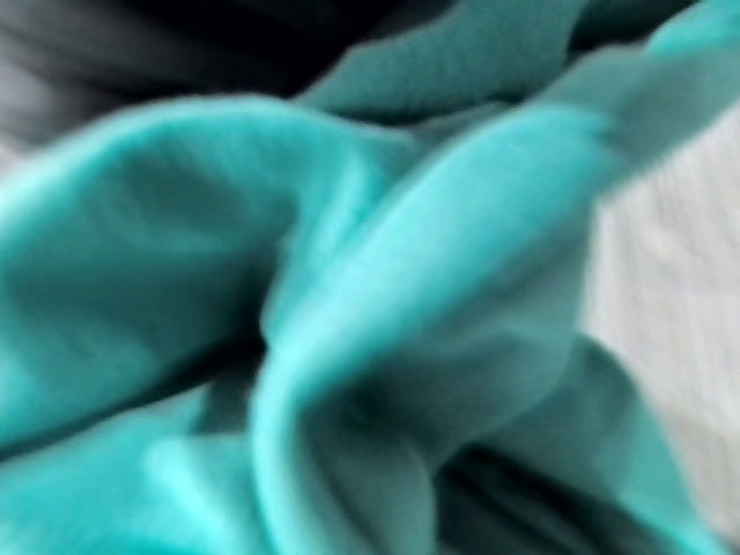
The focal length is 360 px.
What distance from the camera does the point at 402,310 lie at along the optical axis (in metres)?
0.098

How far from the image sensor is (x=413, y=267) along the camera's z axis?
0.096 meters

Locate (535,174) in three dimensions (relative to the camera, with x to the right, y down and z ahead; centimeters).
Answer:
(4.8, -3.2, 9.6)

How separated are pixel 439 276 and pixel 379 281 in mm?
16

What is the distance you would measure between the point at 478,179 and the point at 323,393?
2.74 inches

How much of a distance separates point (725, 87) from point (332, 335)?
0.139 m

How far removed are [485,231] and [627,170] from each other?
0.152ft

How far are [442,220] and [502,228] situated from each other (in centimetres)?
1.6

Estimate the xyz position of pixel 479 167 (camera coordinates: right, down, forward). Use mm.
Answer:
(33, -33, 96)

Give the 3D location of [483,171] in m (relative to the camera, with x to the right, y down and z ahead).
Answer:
(0.035, -0.032, 0.096)

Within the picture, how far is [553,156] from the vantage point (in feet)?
0.317

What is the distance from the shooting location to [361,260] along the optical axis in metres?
0.097

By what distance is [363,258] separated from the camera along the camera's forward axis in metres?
0.097

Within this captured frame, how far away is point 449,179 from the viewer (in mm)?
96

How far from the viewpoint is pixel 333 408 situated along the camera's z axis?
0.065 m

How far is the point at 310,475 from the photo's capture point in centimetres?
9.8

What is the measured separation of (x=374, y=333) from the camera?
99mm
